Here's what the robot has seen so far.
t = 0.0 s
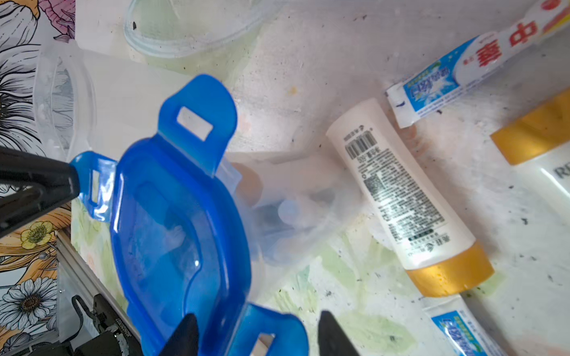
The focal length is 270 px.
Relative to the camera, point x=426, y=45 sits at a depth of 18.0 cm.
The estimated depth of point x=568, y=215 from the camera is 14.4 cm.
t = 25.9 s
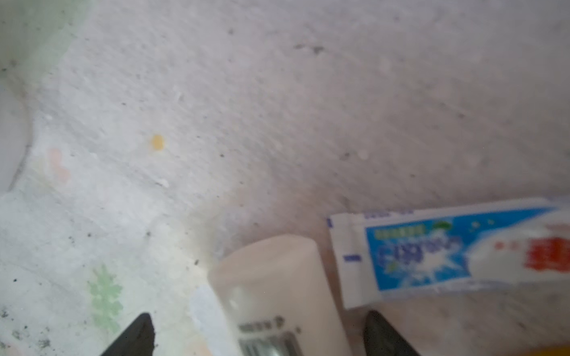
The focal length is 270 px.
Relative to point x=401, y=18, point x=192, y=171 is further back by 2.5 cm.
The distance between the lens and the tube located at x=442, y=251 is 9.1 cm.
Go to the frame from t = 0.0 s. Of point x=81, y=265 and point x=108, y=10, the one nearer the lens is point x=108, y=10.
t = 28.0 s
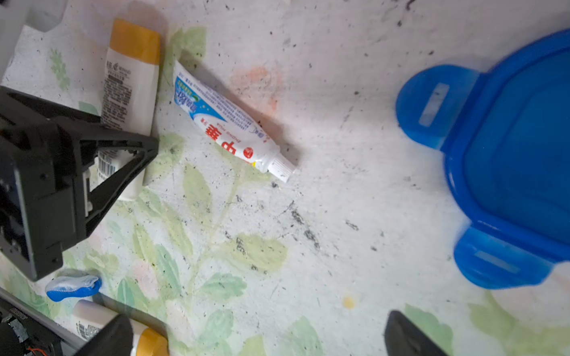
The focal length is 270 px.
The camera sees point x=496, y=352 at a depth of 15.7 cm.
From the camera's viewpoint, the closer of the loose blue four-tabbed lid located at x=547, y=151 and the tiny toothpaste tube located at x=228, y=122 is the loose blue four-tabbed lid.
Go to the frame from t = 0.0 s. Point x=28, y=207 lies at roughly 12.3 cm from the camera.
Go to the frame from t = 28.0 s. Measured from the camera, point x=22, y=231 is 12.1 cm away.
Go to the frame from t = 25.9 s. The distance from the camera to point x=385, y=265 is 9.6 cm.
